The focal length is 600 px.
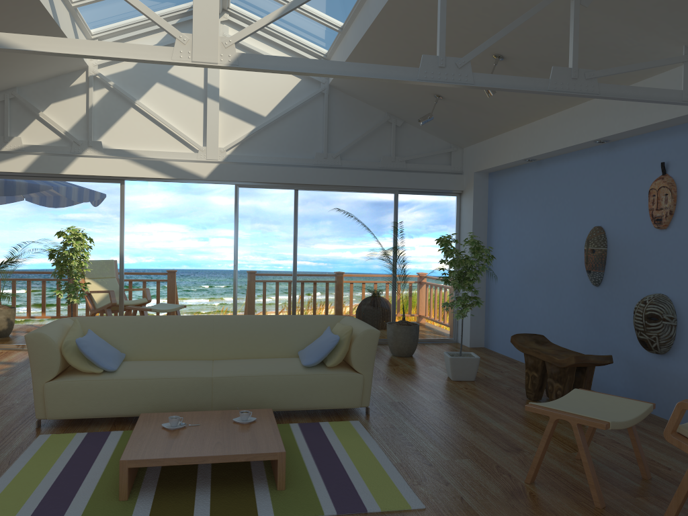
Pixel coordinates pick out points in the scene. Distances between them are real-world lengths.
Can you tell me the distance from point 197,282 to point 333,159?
23.5 ft

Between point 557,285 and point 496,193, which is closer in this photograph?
point 557,285

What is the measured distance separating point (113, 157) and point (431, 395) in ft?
15.0

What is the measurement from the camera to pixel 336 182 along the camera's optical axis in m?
7.40

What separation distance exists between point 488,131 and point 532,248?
1.46 m

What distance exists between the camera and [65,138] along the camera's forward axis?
684cm

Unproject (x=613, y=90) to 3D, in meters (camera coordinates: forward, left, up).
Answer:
(3.79, -1.71, 1.07)

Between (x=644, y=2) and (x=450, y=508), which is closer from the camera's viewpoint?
(x=450, y=508)

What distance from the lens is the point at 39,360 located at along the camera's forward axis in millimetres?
3937

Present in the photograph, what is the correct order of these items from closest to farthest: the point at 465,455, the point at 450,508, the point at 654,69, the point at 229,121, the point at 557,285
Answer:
the point at 450,508 → the point at 465,455 → the point at 654,69 → the point at 557,285 → the point at 229,121

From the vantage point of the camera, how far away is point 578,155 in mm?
5623

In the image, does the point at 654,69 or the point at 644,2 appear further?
the point at 654,69

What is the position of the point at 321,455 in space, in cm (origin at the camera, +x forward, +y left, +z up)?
(354, 13, -117)

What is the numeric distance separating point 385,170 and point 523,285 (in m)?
2.28

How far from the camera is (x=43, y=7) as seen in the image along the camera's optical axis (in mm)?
5099

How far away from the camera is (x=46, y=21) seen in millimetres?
5386

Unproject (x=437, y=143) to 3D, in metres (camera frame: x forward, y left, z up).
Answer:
(7.77, -1.21, 1.49)

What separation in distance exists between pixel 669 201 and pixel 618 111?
0.85m

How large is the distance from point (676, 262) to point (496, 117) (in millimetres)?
2596

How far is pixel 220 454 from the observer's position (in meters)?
2.96

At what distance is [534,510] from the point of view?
289 cm

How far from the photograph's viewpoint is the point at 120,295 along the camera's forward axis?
702 cm

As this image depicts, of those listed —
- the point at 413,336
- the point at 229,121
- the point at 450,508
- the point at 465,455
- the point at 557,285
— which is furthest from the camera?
the point at 229,121
